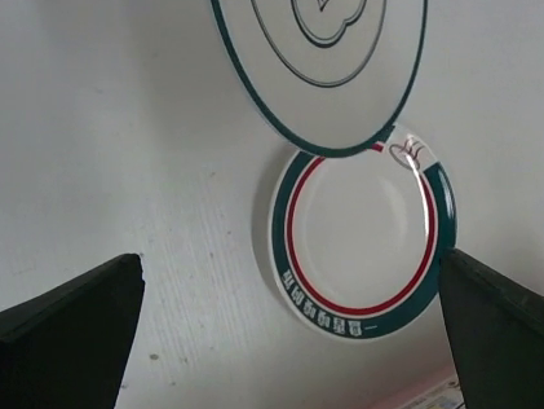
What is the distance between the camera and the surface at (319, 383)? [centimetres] Measured from the camera, the surface at (319, 383) is 40.6 cm away.
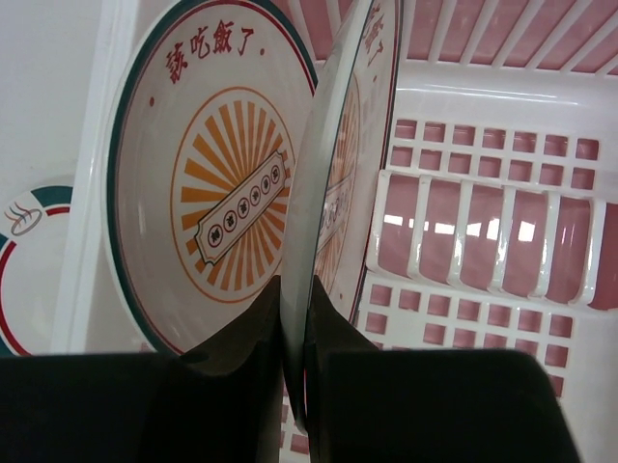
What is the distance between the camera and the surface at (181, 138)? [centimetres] Measured from the camera, the surface at (181, 138) is 15.2 cm away.
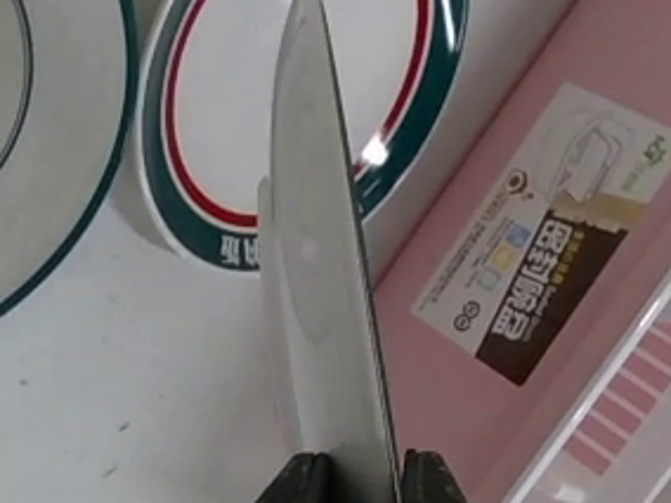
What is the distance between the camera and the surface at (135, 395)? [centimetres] Measured from the camera, the surface at (135, 395) is 43.0 cm away.
